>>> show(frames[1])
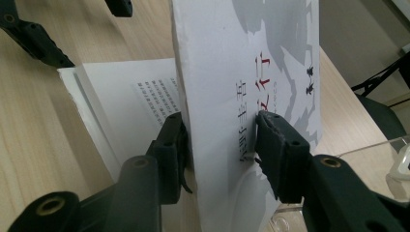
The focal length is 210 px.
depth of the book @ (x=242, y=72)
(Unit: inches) 3.7
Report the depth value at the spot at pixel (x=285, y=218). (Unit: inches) 8.2
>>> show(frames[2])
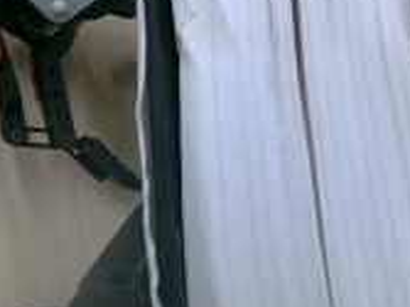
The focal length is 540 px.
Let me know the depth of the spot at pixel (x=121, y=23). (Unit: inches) 14.5
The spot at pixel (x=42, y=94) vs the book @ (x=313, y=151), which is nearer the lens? book @ (x=313, y=151)
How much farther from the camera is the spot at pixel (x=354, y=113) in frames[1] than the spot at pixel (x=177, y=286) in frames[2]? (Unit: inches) 12.0
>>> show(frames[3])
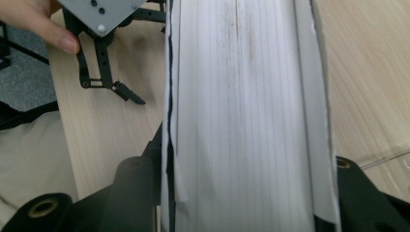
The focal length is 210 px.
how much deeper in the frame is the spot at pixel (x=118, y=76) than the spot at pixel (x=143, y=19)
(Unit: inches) 1.8
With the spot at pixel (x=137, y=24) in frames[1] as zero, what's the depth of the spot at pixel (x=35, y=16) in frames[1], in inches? -2.0
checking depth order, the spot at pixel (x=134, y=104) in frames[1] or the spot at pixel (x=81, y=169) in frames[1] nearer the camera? spot at pixel (x=81, y=169) in frames[1]
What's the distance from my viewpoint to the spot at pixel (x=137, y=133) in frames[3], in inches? 10.5
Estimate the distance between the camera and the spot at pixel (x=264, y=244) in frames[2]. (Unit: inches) 3.5
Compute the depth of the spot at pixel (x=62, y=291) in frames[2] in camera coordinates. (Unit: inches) 11.3
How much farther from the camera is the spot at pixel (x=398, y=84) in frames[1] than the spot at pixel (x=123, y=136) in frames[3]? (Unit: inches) 40.1
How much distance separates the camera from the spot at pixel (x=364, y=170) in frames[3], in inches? 9.6
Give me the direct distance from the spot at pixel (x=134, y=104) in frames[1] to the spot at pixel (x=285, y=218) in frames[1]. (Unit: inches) 7.2
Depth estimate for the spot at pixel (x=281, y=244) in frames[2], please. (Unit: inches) 3.5
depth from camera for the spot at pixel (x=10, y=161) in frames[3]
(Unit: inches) 11.8
